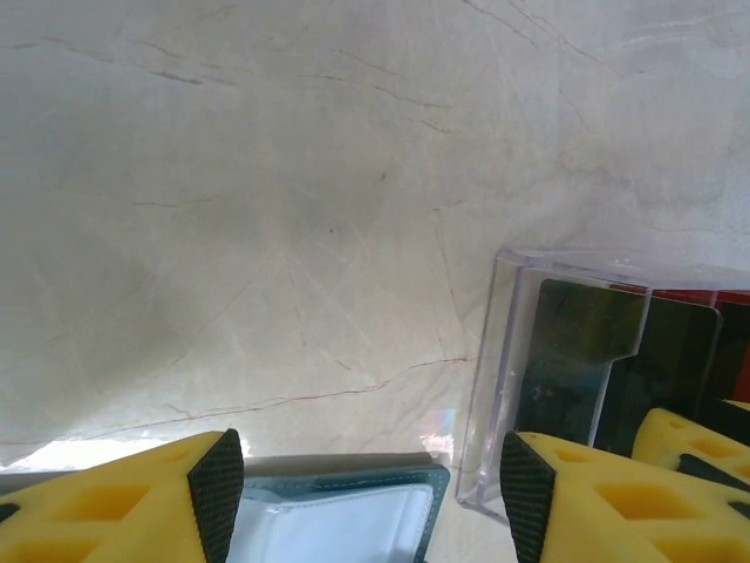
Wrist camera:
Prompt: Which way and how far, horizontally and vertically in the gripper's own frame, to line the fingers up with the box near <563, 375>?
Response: Move 7.5 centimetres to the right and 3.8 centimetres down.

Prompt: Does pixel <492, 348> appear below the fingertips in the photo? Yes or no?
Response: No.

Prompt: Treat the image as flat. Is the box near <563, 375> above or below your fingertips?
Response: In the image, the box near <563, 375> is above the fingertips.

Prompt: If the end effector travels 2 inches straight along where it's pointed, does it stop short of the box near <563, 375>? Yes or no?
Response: yes

